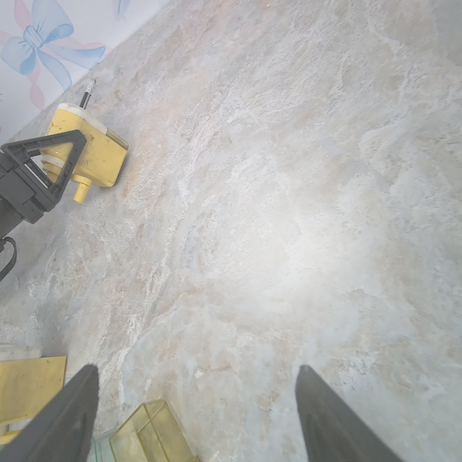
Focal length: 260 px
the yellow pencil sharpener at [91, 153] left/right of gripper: Left.
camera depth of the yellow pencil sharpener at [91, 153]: 12.0 inches.
